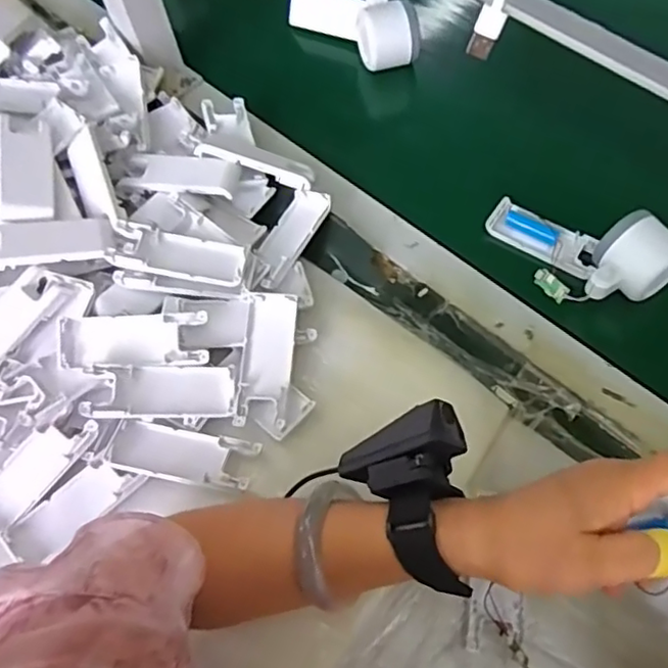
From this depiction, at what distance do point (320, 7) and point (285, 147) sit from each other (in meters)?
0.206

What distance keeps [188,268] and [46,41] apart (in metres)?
0.308

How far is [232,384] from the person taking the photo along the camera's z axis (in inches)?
18.58

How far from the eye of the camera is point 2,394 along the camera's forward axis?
475 mm

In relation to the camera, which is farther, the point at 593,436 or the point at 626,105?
the point at 626,105

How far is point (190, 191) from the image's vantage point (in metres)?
0.558

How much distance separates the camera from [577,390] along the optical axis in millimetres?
473

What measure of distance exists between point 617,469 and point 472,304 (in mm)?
246

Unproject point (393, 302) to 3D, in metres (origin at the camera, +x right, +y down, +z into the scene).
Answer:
(0.053, -0.026, 0.529)

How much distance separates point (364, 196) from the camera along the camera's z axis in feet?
1.906

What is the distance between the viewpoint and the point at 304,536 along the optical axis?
33.2 cm

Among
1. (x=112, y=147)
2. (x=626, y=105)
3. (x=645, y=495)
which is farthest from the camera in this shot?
(x=626, y=105)

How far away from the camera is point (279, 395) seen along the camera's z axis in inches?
18.38

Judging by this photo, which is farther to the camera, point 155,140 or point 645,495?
point 155,140

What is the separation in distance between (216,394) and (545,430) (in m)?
0.251

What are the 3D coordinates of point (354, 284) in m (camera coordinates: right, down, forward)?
(0.020, -0.041, 0.537)

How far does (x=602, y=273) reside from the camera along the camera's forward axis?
0.484m

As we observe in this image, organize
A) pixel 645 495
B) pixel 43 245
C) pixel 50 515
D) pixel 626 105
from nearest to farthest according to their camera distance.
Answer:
pixel 645 495, pixel 50 515, pixel 43 245, pixel 626 105

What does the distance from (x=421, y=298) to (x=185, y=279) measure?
0.629 ft

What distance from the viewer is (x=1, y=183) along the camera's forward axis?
0.532 meters

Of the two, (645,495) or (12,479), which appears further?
(12,479)

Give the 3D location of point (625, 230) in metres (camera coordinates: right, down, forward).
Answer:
(0.236, -0.083, 0.486)

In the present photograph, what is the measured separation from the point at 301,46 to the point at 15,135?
32.2 cm
